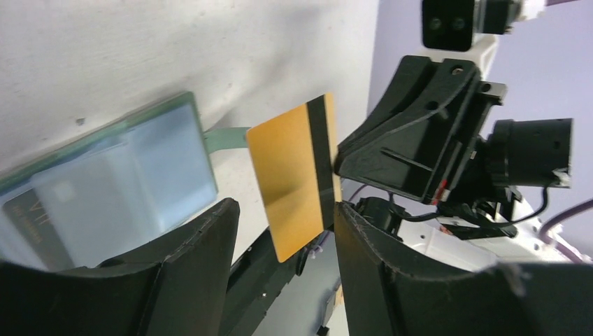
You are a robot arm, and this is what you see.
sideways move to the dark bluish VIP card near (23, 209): 5.6 inches left
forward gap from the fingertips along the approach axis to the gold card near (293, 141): 0.9 inches
